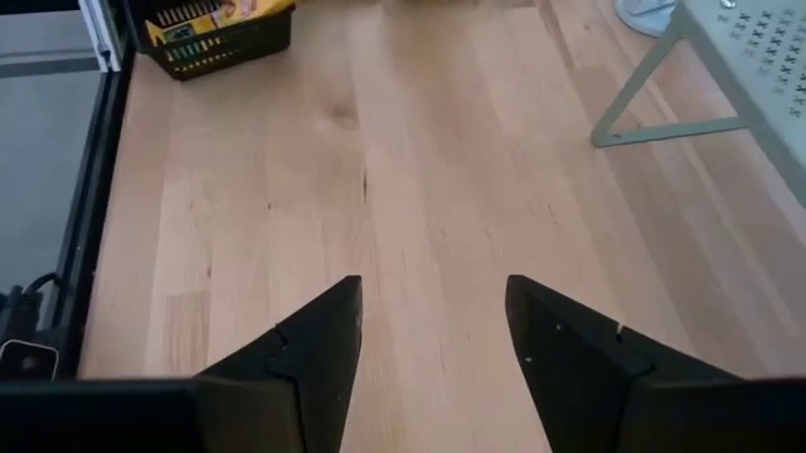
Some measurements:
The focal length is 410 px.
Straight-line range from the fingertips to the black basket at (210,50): 41.5 centimetres.
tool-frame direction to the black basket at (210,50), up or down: Up.
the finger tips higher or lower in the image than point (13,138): Lower.
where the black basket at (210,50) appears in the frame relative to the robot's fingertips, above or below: Above.
